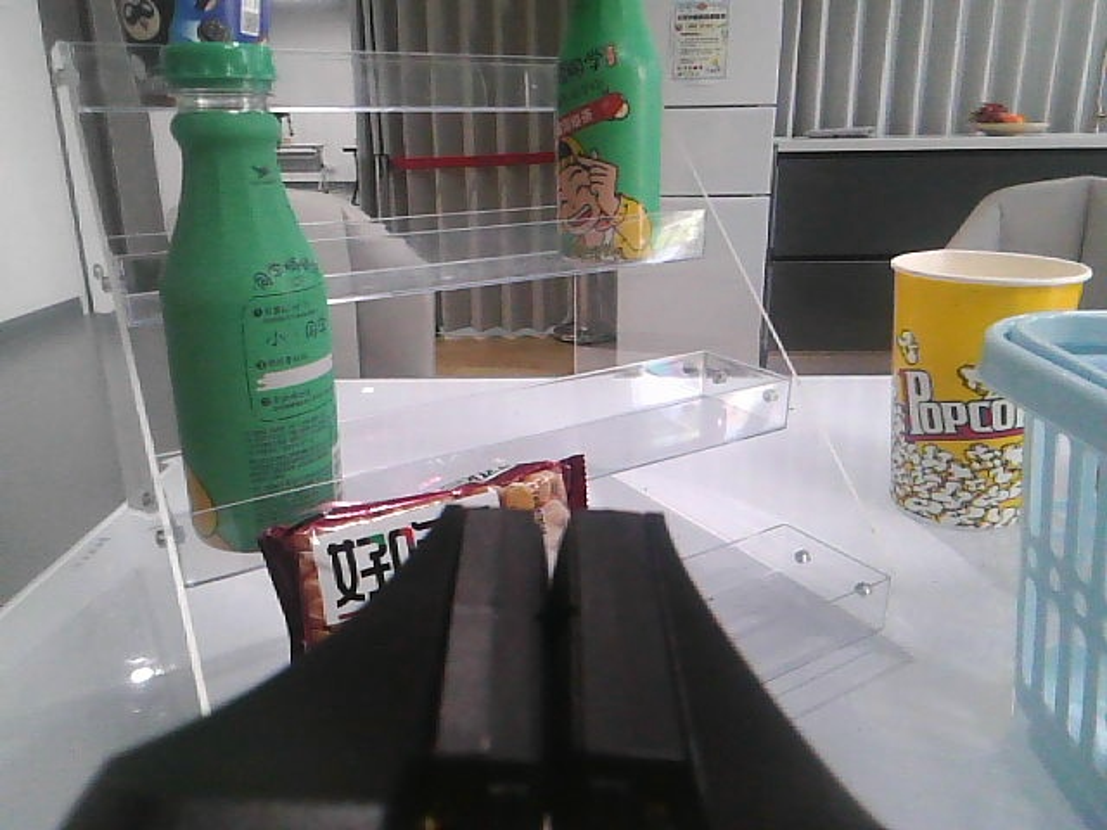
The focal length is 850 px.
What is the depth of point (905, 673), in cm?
43.9
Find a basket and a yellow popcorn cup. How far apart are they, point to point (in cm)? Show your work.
Basket: at (1043, 362), depth ≈ 31.7 cm
Yellow popcorn cup: at (955, 431), depth ≈ 56.7 cm
Difference across the image ≈ 9.5 cm
Depth difference = 56.7 - 31.7 = 25.0 cm
Straight-line distance = √(difference across the image² + depth difference²) = √(9.5² + 25.0²) = 26.7 cm
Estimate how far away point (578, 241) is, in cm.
50.7
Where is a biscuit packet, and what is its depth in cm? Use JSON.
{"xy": [329, 561], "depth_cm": 32.5}
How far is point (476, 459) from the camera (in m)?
0.392
